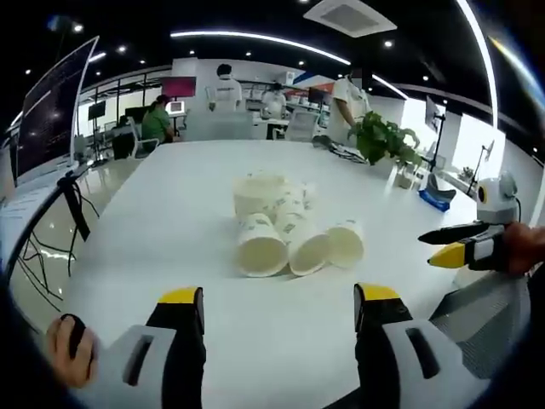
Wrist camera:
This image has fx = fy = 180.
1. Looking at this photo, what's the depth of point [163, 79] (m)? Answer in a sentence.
Its depth is about 1.81 metres.
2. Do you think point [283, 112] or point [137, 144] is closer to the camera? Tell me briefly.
Looks like point [137, 144].
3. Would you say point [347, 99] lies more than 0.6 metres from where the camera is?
Yes
